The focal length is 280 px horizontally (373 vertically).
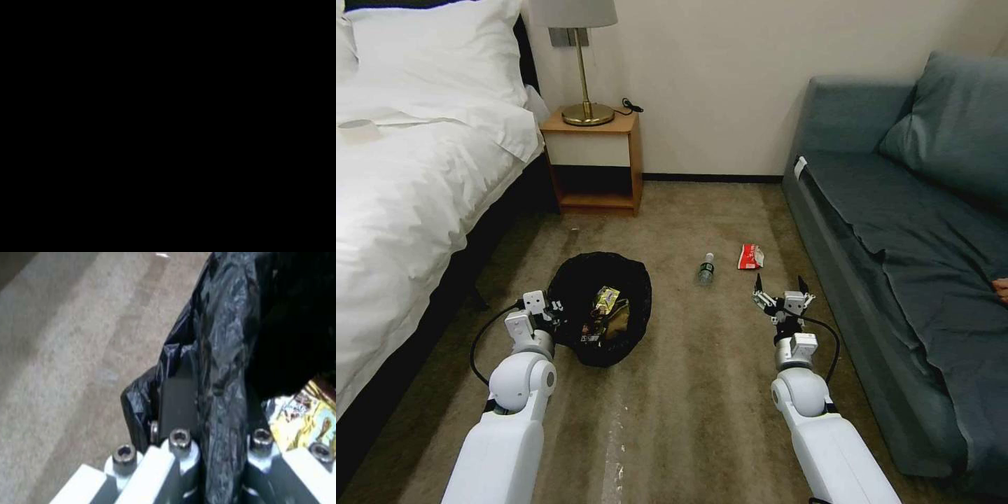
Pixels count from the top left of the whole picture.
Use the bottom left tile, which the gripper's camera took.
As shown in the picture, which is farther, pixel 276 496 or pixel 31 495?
pixel 31 495

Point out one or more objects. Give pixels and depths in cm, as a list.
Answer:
- crinkly black liner (302, 283): 17.0 cm
- gold-brown snack wrapper (311, 418): 23.0 cm

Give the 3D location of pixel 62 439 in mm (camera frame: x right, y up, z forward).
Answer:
(-177, -78, 469)

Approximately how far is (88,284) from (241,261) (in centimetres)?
67.3

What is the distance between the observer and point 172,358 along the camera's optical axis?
14.3 cm

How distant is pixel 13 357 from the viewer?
55.8 centimetres

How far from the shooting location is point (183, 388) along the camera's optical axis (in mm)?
121

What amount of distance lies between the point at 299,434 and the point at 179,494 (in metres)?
0.17

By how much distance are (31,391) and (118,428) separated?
0.17 metres

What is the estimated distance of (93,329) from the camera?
2.076ft

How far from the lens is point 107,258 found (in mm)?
807

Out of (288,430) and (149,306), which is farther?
(149,306)

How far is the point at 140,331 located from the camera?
64.5 cm

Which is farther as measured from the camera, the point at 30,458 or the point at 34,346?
the point at 34,346

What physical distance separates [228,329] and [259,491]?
0.147ft

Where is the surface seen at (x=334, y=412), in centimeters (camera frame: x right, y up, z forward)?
(14.2, -2.2, 22.9)

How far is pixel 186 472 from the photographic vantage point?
93 mm

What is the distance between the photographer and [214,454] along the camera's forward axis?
92 millimetres
